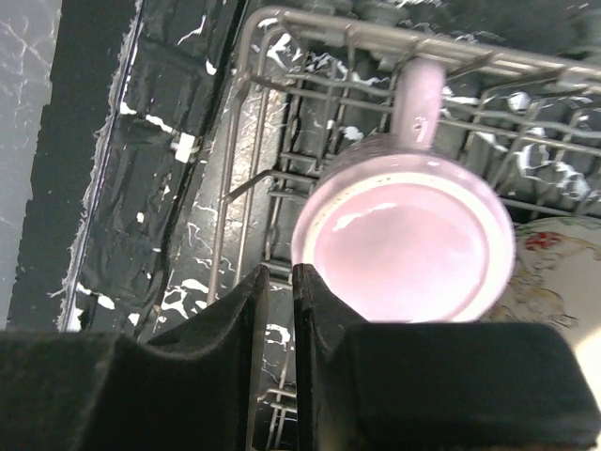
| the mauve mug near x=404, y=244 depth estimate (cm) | 17 |
